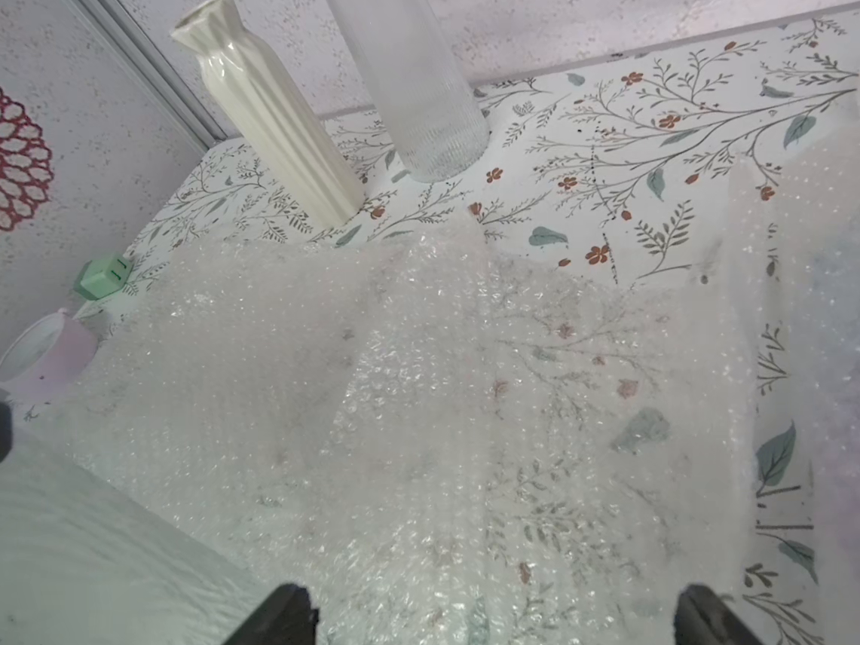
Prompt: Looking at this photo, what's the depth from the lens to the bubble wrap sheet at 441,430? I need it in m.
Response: 0.313

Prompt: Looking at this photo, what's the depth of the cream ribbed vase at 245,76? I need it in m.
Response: 0.388

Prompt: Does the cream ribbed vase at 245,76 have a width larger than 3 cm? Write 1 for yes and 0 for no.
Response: 1

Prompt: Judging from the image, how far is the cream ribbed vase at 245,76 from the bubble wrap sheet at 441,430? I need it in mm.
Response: 297

